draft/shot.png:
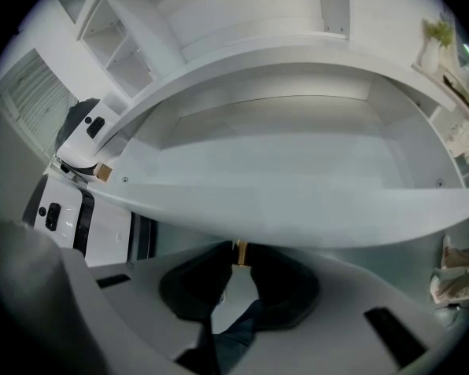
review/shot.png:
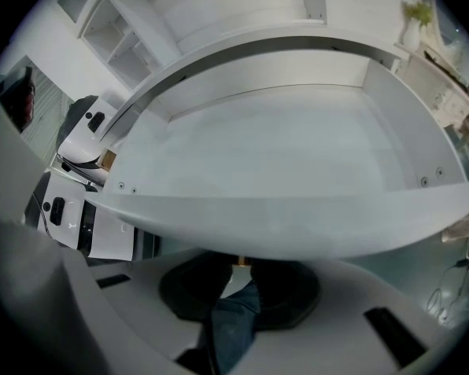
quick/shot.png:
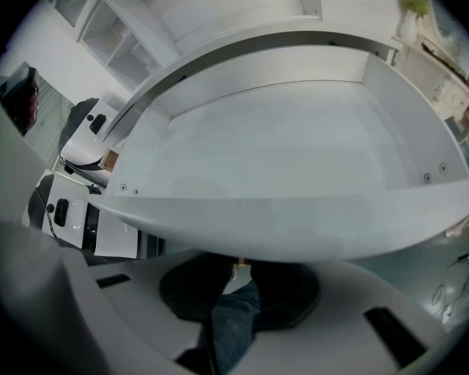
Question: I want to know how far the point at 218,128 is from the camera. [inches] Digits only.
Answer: 8.5

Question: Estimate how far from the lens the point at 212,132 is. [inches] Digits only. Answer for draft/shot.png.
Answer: 8.5

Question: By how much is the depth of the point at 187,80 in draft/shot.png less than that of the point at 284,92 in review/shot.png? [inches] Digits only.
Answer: 3.6

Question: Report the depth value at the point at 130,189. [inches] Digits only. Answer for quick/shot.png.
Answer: 9.0

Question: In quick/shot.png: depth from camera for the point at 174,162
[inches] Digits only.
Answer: 9.1

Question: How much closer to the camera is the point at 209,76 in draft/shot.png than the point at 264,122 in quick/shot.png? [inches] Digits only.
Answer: 3.6

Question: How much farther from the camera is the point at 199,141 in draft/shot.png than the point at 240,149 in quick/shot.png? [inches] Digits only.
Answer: 1.7

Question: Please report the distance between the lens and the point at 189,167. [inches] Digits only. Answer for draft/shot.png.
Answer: 8.1

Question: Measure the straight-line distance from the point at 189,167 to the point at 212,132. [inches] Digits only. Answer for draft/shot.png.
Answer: 3.2

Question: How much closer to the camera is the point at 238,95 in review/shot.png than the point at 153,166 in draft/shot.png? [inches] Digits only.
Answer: 1.4

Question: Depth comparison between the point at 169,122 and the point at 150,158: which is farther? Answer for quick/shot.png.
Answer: point at 169,122

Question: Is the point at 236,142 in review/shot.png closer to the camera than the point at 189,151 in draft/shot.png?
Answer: Yes

